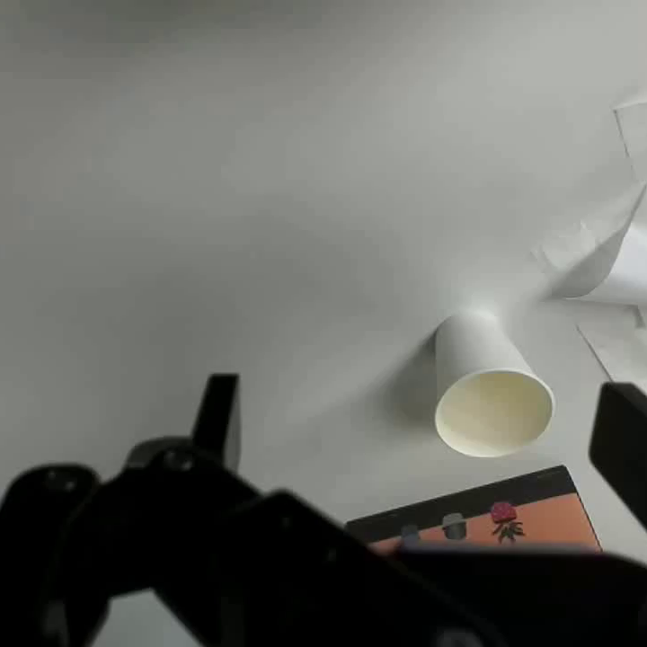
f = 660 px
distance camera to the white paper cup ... 55.7 centimeters
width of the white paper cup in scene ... 8.3 centimeters
